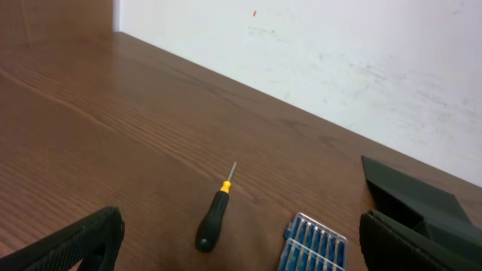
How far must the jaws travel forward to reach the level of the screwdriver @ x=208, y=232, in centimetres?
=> ~11.1 cm
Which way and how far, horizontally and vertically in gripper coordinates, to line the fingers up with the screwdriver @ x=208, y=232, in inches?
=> 1.4 in left and 5.0 in down
